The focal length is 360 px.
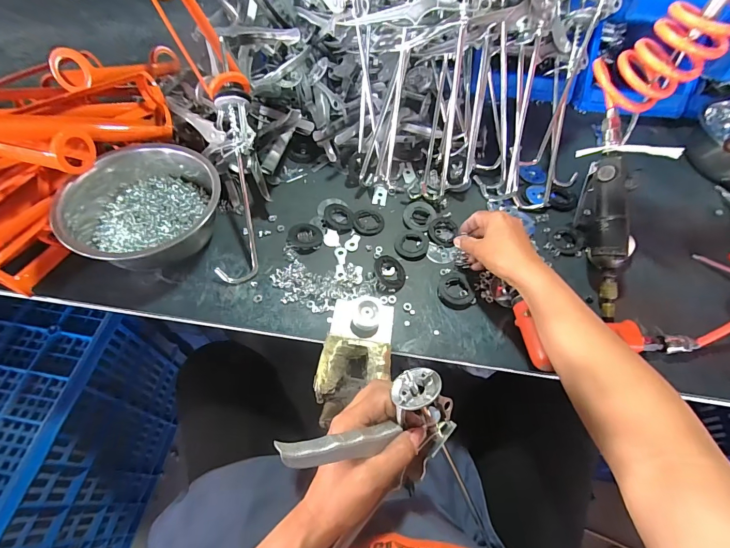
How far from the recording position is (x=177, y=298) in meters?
0.46

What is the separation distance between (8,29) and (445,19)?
2.952ft

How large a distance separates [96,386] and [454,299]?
2.024 ft

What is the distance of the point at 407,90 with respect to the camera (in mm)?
608

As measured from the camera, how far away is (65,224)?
422 millimetres

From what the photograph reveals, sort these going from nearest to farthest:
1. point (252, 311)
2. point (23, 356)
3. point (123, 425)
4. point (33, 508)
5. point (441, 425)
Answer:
1. point (441, 425)
2. point (252, 311)
3. point (33, 508)
4. point (23, 356)
5. point (123, 425)

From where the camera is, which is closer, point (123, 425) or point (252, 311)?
point (252, 311)

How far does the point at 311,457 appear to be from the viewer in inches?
10.11

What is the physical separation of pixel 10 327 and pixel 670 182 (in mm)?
1188

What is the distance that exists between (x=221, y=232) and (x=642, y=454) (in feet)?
1.74

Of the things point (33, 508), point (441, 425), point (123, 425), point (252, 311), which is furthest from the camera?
point (123, 425)

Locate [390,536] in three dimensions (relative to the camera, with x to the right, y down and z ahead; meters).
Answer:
(0.021, 0.216, 0.299)

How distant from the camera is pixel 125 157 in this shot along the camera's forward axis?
0.46 m

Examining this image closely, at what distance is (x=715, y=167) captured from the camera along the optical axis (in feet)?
2.10

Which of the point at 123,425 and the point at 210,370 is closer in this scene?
the point at 210,370

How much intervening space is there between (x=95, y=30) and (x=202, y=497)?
3.177 feet

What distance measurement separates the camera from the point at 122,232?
482mm

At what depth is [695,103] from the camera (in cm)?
69.7

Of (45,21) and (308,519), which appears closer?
(308,519)

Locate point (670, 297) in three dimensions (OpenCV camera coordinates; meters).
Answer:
(0.430, 0.033, 0.511)

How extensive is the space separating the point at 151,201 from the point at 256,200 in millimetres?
140

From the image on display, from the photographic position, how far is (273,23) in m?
0.59

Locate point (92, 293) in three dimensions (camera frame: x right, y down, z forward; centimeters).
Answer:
(-33.6, 2.5, 44.9)
